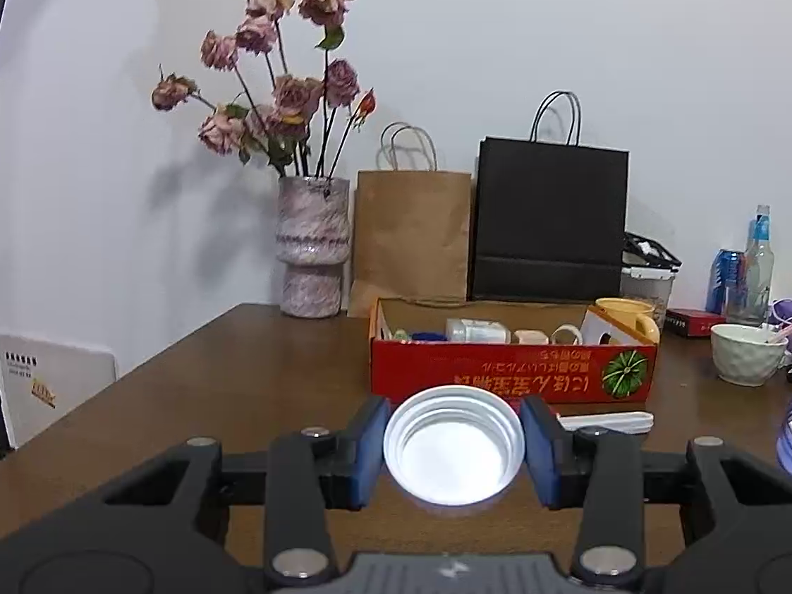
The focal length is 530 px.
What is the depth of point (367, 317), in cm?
91.6
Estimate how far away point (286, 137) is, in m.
0.78
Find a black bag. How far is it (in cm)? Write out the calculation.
Position in the image: (551, 219)
Endpoints: (476, 192), (625, 202)
Span in pixels = sqrt((625 - 476)^2 + (202 - 192)^2) = 149 px
Physical span ≈ 25.8 cm
Distance from the camera = focal length * physical span / span in pixels = 530 * 25.8 / 149 = 91.8 cm
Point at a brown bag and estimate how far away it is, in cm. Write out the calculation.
Position in the image: (414, 233)
Endpoints: (354, 218), (469, 224)
Span in pixels = sqrt((469 - 354)^2 + (224 - 218)^2) = 115 px
Physical span ≈ 20.8 cm
Distance from the camera = focal length * physical span / span in pixels = 530 * 20.8 / 115 = 95.9 cm
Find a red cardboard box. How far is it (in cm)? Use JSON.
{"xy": [509, 374], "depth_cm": 56.0}
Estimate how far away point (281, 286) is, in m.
0.99
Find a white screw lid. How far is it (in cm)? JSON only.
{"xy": [454, 451], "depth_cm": 14.5}
